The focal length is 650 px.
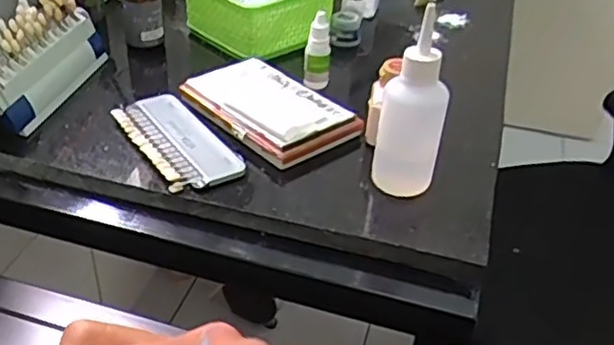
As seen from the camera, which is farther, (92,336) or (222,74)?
(222,74)

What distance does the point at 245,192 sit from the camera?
521 millimetres

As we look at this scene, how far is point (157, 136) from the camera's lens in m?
0.577

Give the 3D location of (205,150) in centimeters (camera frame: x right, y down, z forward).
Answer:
(-8.7, -1.9, 55.4)

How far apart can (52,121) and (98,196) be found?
110mm

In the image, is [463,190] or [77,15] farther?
[77,15]

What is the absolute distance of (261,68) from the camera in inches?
25.64

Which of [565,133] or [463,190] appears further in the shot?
[565,133]

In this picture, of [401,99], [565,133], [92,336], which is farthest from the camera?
[565,133]

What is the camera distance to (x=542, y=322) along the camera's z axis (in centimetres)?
96.8

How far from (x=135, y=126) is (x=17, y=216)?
0.129m

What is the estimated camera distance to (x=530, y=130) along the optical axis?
7.102 ft

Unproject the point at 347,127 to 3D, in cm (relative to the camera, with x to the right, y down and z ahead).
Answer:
(3.5, -4.0, 58.8)

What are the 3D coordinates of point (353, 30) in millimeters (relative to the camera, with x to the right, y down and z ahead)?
(51, -161, 759)

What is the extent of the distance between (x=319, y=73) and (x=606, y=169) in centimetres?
72.1

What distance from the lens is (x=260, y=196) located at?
0.517 m

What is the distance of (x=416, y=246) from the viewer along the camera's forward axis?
1.591ft

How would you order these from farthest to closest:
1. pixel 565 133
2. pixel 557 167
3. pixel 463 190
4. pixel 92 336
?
pixel 565 133 > pixel 557 167 > pixel 463 190 > pixel 92 336

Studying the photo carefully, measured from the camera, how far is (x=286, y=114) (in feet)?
1.901

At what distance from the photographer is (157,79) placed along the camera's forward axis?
2.353 ft

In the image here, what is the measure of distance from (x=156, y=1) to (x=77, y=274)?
36.4cm

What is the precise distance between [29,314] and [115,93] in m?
0.447
